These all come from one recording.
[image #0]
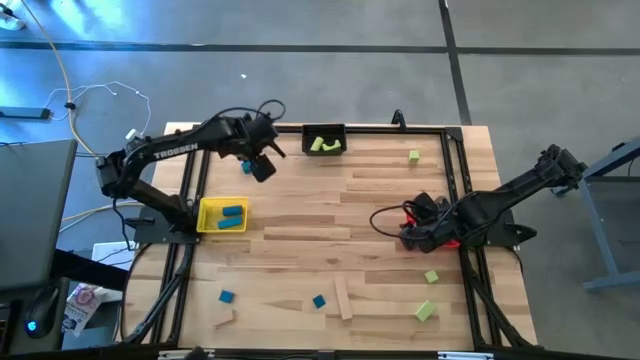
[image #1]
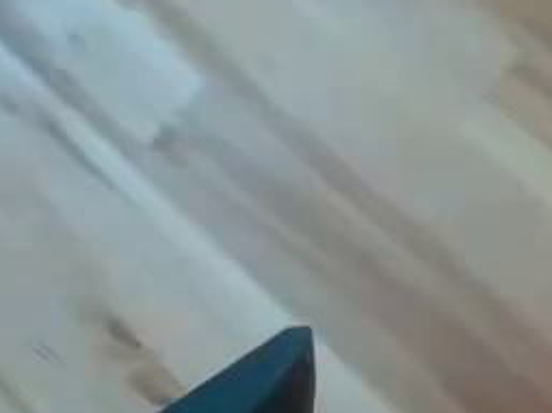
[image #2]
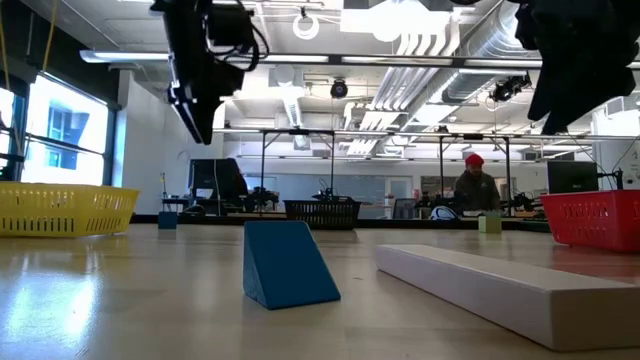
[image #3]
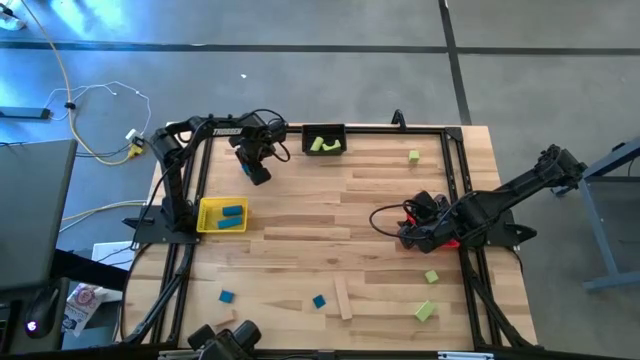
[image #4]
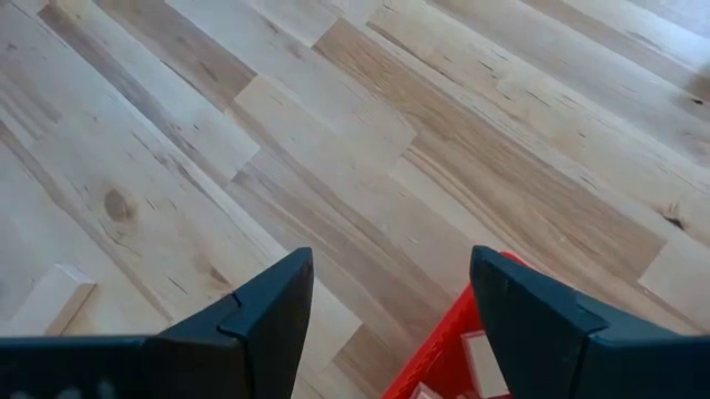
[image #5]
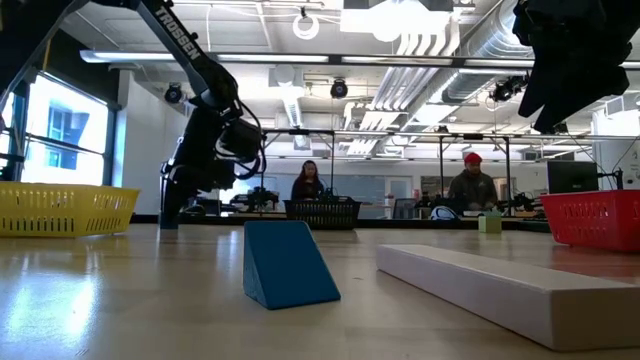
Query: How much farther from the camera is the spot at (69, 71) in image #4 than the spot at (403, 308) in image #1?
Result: 85 millimetres
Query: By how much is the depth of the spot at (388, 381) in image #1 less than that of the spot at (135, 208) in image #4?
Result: 45 millimetres
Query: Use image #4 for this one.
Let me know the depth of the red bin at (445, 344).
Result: 194 millimetres
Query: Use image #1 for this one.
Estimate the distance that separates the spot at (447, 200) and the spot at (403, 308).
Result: 41 millimetres
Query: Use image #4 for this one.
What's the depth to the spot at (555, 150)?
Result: 250 millimetres
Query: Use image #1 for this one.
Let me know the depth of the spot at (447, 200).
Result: 243 millimetres
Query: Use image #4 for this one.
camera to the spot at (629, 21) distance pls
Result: 268 millimetres
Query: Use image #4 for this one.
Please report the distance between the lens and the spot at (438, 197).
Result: 252 millimetres
